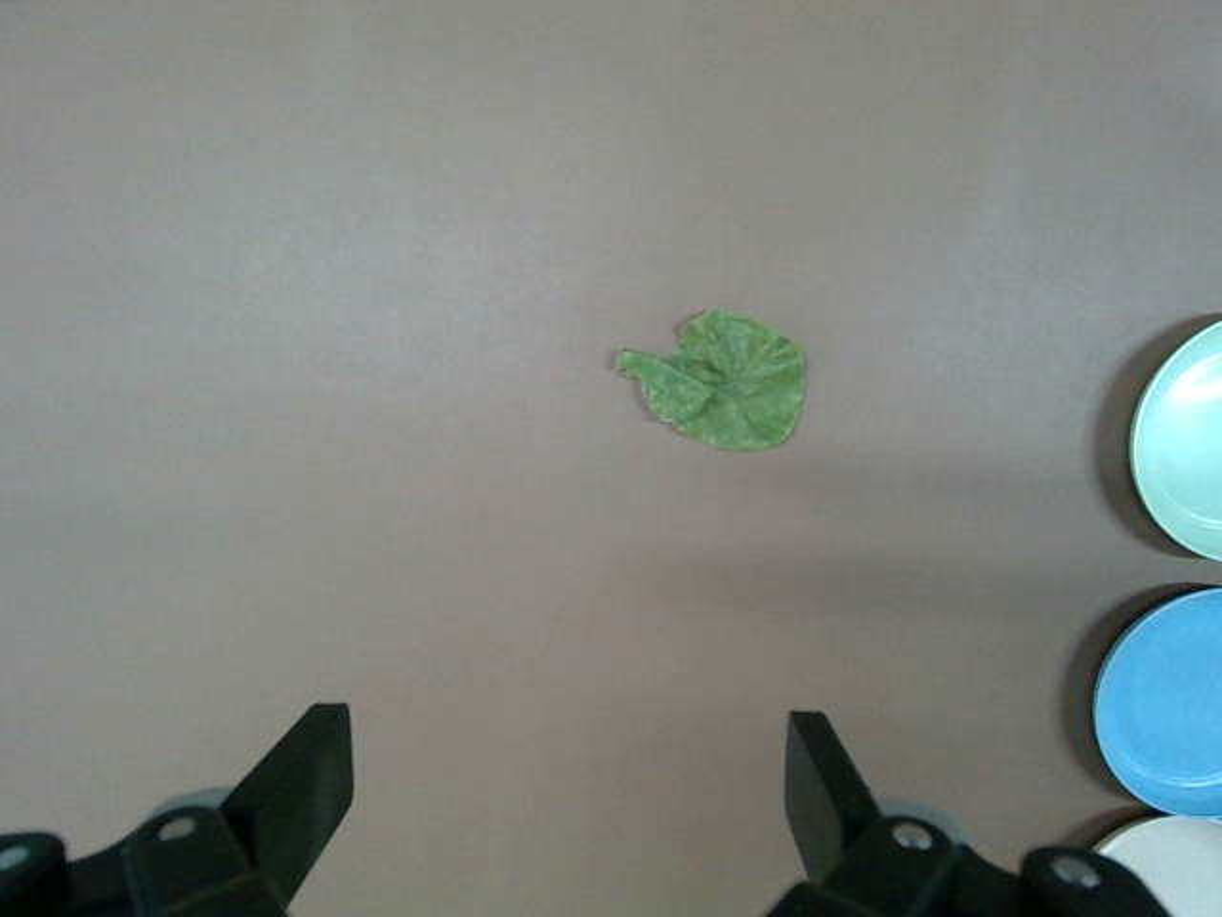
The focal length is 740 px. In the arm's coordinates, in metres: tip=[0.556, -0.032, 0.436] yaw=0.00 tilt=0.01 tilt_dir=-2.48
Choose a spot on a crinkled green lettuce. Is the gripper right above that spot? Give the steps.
Crinkled green lettuce: at (732, 386)
Where the gripper would land: (610, 492)
Offset right in the picture: about 0.097 m
Offset up in the picture: about 0.083 m
Picture right, in the arm's axes = (cos(yaw), sin(yaw)) = (cos(0.00), sin(0.00)) = (1.000, 0.000)
Picture up, in the arm's axes = (-sin(yaw), cos(yaw)) = (0.000, 1.000)
Move = offset right * picture right + offset up * picture up = 0.097 * (1.000, 0.000) + 0.083 * (0.000, 1.000) = (0.097, 0.083) m
Target = tip + move = (0.556, -0.032) + (0.097, 0.083) = (0.653, 0.051) m
Length of the move = sqrt(0.097^2 + 0.083^2) = 0.128 m
Lined up (within 0.02 m)? 0.128 >= 0.02, so no
